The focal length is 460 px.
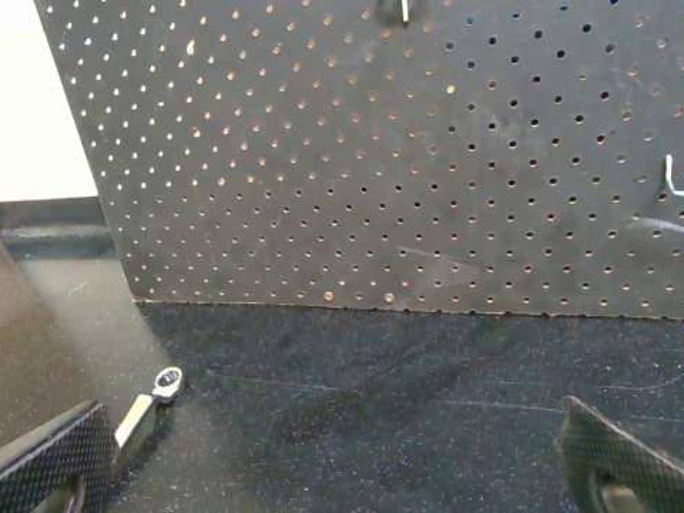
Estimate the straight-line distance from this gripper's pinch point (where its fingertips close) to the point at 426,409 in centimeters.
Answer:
21.3

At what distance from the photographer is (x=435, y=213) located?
34.1 centimetres

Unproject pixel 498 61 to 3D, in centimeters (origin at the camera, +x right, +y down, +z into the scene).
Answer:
(9.7, -12.1, 29.0)

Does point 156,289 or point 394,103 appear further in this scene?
point 156,289

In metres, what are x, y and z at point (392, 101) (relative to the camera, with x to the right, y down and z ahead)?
(0.034, -0.105, 0.315)

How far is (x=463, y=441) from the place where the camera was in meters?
0.269

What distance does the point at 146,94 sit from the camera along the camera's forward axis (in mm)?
357

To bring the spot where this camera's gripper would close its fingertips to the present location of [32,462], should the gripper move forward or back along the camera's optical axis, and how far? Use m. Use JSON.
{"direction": "back", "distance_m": 0.022}

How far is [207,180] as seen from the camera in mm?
375

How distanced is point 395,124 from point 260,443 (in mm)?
228

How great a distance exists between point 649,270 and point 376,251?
18.8cm

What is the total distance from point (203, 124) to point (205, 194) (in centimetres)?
5.8

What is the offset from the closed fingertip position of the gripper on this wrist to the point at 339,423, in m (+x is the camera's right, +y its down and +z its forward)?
(0.002, 0.070, 0.194)

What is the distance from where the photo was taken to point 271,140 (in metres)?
0.348

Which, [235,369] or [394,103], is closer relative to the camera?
[394,103]

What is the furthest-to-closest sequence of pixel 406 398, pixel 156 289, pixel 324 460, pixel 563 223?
1. pixel 156 289
2. pixel 563 223
3. pixel 406 398
4. pixel 324 460

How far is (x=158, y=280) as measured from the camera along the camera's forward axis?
0.435 m

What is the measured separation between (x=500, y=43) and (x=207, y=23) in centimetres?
19.9

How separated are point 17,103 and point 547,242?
63.0cm

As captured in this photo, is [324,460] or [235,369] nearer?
[324,460]

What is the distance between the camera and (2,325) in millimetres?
450

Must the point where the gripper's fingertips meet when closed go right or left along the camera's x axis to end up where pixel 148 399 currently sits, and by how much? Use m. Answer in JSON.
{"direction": "left", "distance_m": 0.130}

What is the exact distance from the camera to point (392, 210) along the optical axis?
0.348 meters

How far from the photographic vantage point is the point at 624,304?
0.335 metres

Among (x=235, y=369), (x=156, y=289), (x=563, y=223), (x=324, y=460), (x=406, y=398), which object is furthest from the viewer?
(x=156, y=289)

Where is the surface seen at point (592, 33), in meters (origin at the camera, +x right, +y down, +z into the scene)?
(0.145, -0.130, 0.272)

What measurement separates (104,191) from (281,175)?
17.3cm
